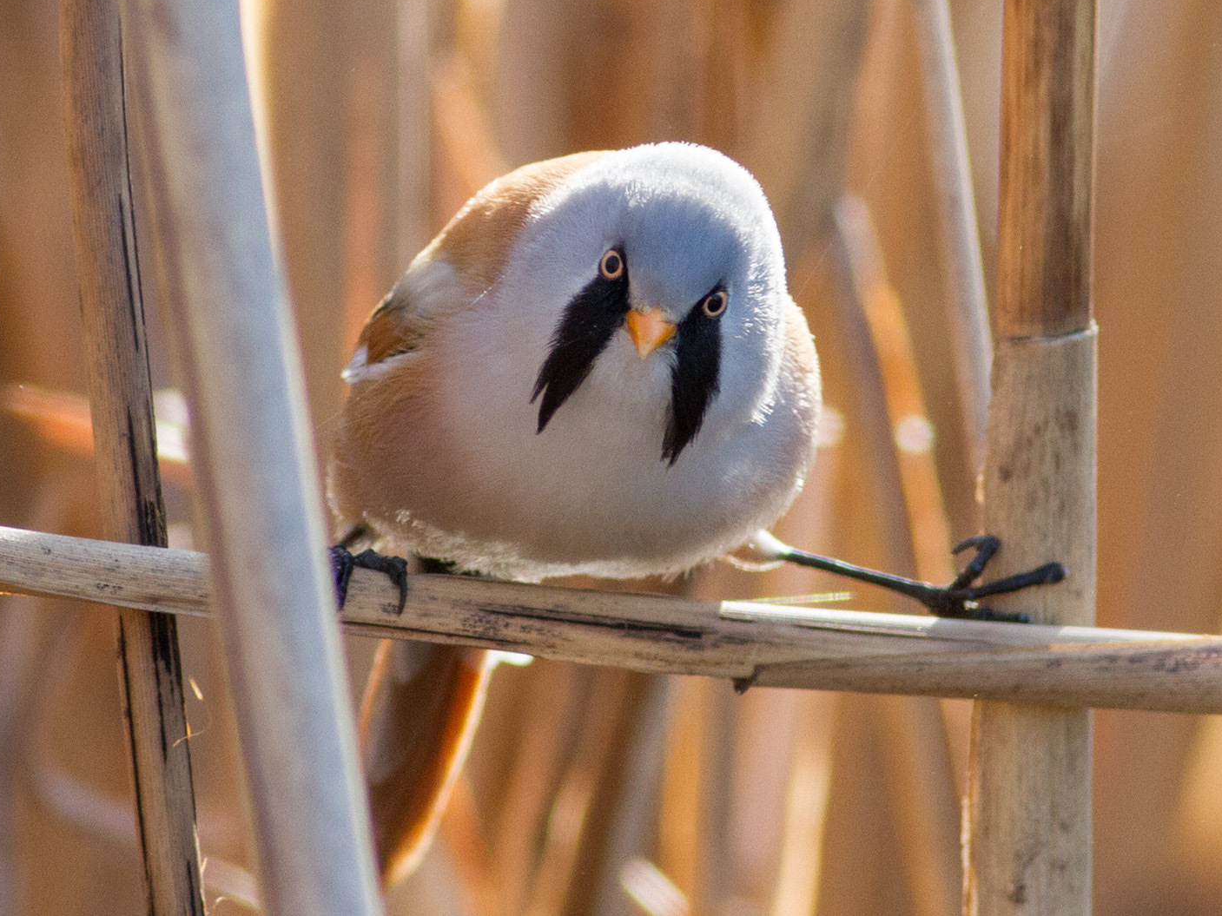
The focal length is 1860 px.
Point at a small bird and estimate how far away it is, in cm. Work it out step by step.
Location: (576, 417)
Opposite edges: (373, 813), (749, 174)
Size in the image = √((749 - 373)² + (813 - 174)²) = 741 px
Physical size ≈ 8.8 cm
Distance from the camera = focal length × physical size / size in the image = 1860 × 8.8 / 741 = 22.1 cm
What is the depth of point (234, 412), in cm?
12.6
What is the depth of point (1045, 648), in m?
0.175
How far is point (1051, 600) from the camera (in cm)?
18.5
